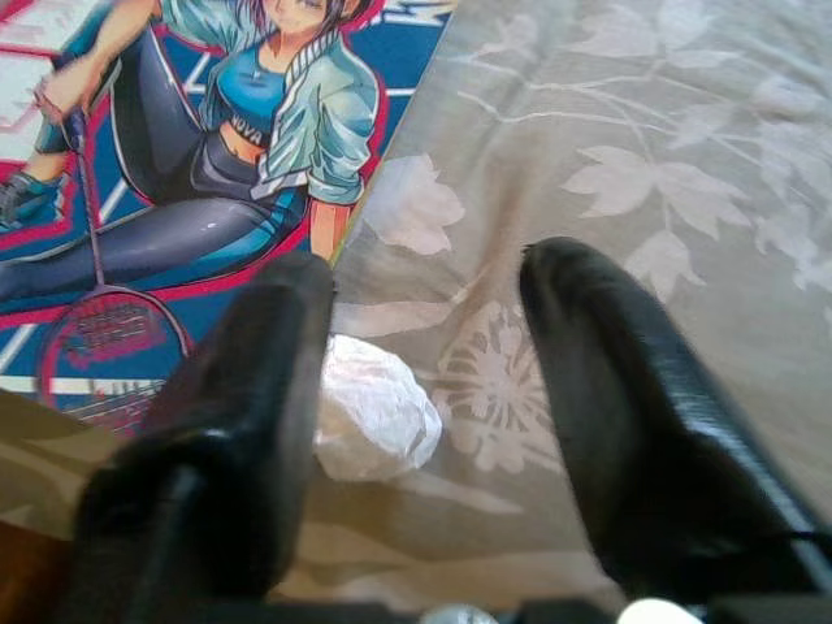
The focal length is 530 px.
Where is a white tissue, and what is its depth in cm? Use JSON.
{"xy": [380, 423], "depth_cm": 14.3}
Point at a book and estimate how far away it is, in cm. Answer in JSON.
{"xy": [215, 148], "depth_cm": 17.2}
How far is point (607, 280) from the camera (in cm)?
7.8
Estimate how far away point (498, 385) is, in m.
0.172
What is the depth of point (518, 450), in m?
0.167
